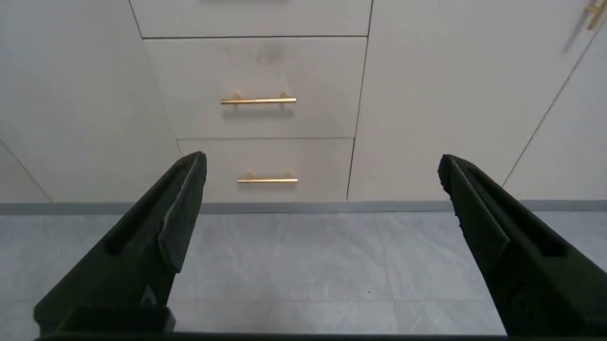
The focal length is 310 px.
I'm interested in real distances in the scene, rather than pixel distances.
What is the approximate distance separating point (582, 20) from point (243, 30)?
0.611 m

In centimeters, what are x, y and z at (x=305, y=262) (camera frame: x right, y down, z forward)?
(1.2, 25.4, 84.4)

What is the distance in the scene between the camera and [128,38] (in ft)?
1.818

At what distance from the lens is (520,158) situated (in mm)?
811

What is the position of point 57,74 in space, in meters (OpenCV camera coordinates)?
(-0.481, -0.188, 0.607)

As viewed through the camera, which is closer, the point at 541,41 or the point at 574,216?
the point at 541,41

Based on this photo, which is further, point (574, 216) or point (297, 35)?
point (574, 216)

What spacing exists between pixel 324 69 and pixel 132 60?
0.366 metres

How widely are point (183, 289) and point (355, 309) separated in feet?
1.453

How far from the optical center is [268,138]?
0.724m

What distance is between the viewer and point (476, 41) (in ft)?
1.917

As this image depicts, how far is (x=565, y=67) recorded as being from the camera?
0.621 m

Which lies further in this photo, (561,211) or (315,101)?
(561,211)

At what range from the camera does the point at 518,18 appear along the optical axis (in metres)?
0.558

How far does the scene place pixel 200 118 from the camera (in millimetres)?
680

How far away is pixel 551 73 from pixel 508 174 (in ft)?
1.017

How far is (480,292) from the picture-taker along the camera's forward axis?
2.540 feet

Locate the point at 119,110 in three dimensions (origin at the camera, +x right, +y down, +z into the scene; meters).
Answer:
(-0.389, -0.127, 0.662)

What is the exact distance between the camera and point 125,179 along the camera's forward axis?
2.686 feet

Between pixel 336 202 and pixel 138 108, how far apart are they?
555 millimetres

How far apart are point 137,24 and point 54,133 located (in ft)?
1.223
